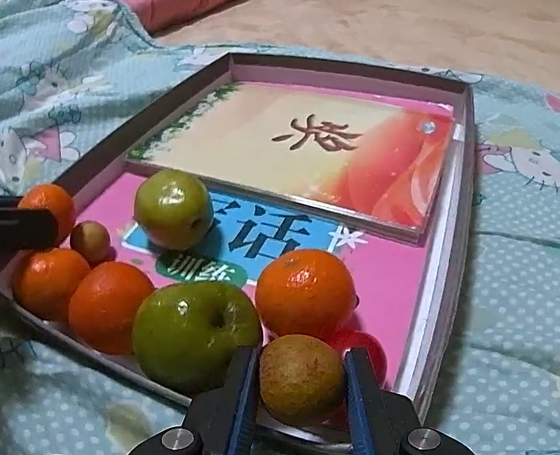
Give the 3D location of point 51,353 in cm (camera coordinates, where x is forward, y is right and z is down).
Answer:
(15.4, -9.8, 5.2)

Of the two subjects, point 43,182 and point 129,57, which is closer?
point 43,182

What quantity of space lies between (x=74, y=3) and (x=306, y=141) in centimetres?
44.0

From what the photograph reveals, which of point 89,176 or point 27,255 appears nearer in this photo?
point 27,255

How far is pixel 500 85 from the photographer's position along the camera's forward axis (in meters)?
0.347

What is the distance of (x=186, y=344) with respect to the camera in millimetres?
125

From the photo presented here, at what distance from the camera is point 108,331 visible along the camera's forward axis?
6.00 inches

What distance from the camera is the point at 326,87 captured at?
1.163ft

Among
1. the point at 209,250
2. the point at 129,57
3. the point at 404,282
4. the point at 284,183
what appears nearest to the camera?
the point at 404,282

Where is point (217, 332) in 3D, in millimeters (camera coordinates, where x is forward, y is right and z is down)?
(127, -20, 32)

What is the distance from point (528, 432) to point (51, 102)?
0.502 meters

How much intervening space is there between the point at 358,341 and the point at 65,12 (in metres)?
0.551

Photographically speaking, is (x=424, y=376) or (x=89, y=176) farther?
(x=89, y=176)

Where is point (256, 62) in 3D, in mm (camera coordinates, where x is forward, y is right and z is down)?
(374, -23, -156)

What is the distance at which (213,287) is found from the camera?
0.448 feet

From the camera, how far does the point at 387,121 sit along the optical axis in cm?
29.2

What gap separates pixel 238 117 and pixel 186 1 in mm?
449

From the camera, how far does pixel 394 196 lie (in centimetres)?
22.5

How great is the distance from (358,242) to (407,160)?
75mm

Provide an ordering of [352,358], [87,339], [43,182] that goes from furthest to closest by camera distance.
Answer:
1. [43,182]
2. [87,339]
3. [352,358]

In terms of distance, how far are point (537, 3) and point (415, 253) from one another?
110.7cm

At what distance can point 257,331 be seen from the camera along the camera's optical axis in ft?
0.443

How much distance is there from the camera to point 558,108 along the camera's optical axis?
32.9cm
